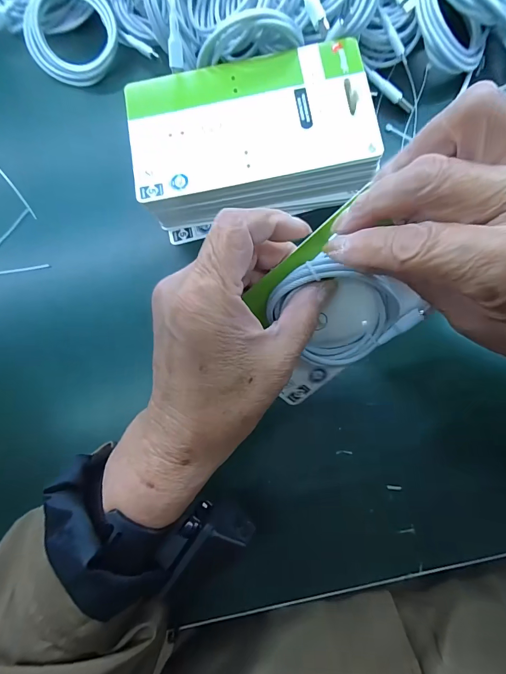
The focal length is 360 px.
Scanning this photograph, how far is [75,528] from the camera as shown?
18.8 cm

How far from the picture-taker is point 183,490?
0.628 feet

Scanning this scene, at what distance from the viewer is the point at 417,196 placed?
14.2 centimetres

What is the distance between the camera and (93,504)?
0.197 m

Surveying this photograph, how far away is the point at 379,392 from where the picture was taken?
27.8 cm

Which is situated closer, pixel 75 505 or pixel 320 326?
pixel 75 505

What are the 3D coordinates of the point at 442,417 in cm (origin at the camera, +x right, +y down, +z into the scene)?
(14.3, 6.0, 26.8)

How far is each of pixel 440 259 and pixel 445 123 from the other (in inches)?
2.26

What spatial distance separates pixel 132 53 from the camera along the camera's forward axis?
332mm

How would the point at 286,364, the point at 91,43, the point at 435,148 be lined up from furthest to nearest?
the point at 91,43 → the point at 286,364 → the point at 435,148

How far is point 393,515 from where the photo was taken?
265 mm

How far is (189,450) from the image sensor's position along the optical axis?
18.6 centimetres

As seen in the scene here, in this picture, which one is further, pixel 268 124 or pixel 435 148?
pixel 268 124

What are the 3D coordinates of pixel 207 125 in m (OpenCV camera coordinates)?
(-0.034, -0.157, 0.262)

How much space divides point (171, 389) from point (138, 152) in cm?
18.8

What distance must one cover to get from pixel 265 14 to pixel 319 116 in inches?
3.28

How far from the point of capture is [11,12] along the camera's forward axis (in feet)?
1.056

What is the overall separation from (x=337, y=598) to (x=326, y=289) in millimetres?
225

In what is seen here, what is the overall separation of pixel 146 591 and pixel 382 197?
0.246 meters

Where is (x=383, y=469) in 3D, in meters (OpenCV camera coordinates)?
(0.098, 0.099, 0.270)

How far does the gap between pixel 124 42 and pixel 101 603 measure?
0.427m

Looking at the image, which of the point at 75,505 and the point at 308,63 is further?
the point at 308,63

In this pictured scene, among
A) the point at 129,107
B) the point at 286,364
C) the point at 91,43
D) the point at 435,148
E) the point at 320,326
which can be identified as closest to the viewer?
the point at 435,148
